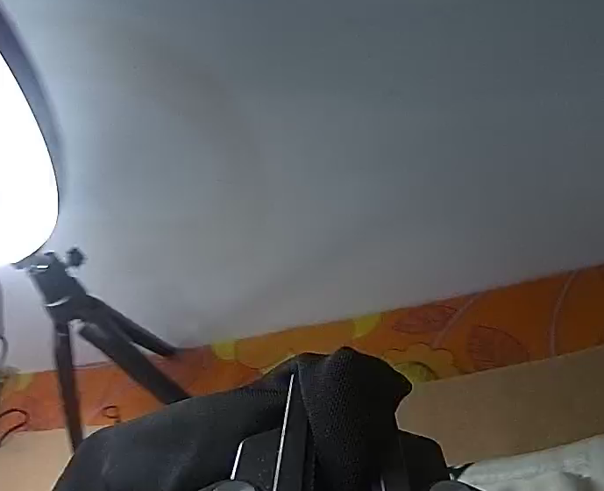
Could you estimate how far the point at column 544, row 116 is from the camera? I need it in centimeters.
33.1 centimeters.
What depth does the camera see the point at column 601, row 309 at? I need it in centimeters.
36.4 centimeters.
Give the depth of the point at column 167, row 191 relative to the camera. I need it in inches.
15.9 inches.
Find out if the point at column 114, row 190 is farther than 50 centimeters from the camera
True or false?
False.
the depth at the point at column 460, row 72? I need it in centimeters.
32.2 centimeters.
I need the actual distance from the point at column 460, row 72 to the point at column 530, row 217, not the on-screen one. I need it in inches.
5.1 inches.
